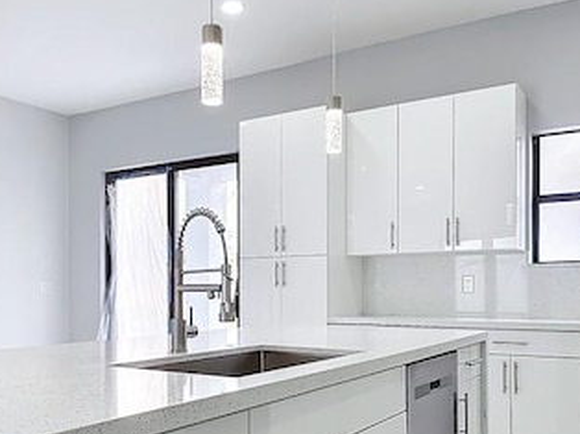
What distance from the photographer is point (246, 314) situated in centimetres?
473

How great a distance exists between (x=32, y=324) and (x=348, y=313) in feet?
10.8

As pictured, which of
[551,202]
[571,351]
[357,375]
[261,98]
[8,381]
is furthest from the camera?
[261,98]

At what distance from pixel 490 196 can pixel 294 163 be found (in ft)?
4.41

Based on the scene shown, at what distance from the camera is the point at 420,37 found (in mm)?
4763

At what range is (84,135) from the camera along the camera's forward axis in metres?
6.44

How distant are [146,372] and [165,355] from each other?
44 centimetres

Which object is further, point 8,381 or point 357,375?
point 357,375

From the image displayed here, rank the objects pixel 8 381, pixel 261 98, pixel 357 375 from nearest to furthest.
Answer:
pixel 8 381, pixel 357 375, pixel 261 98

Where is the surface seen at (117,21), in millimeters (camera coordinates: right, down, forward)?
(-1183, -1316, 4373)

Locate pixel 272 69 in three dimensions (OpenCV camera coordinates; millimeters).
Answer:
(-158, -1205, 5367)

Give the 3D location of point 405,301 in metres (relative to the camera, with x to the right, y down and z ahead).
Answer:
(0.84, 0.63, 4.61)

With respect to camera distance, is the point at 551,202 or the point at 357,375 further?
the point at 551,202

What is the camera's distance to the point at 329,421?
1510 mm

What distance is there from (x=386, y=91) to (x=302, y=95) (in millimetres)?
730

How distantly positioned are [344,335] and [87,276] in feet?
14.4

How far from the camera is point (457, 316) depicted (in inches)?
172

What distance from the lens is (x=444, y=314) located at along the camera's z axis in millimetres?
4425

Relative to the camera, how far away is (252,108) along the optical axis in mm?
5446

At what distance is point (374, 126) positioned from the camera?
14.8 feet

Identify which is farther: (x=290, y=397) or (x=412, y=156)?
(x=412, y=156)

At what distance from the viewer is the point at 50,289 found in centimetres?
617

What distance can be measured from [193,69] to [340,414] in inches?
167
